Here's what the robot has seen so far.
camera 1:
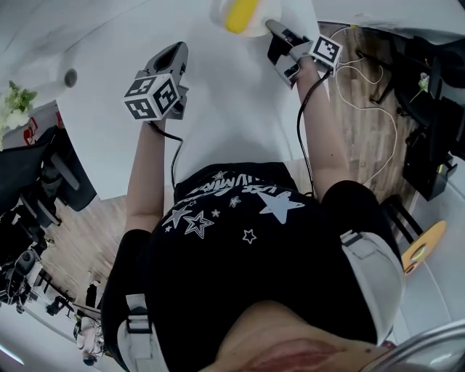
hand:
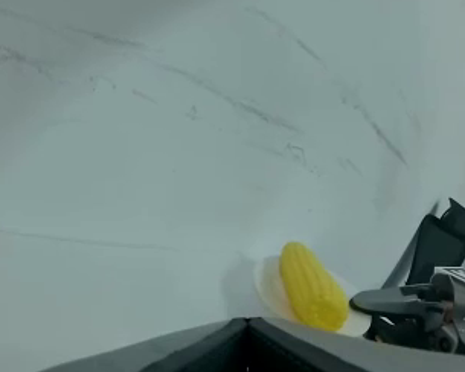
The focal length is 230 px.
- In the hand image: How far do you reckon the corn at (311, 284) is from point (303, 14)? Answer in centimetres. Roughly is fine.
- 33 cm
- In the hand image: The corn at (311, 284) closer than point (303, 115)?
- yes
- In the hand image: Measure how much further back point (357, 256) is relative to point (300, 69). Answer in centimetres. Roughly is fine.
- 38 cm
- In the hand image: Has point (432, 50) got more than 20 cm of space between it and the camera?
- yes
